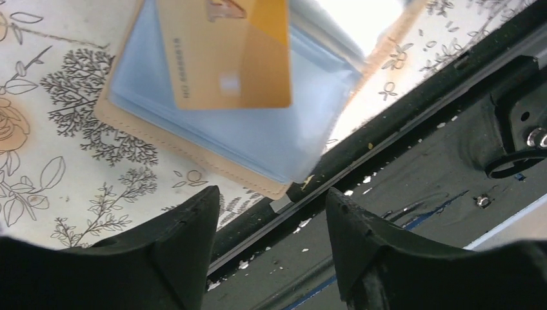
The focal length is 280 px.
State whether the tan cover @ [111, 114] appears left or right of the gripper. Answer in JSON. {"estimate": "left"}
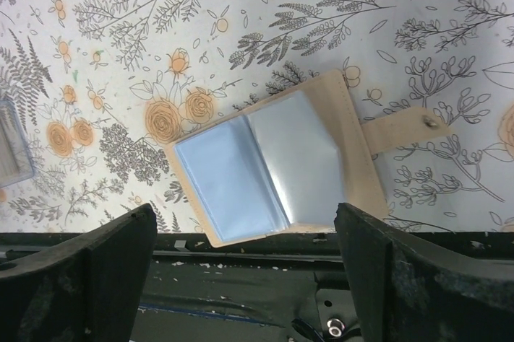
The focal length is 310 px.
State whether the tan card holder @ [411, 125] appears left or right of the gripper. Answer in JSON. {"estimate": "right"}
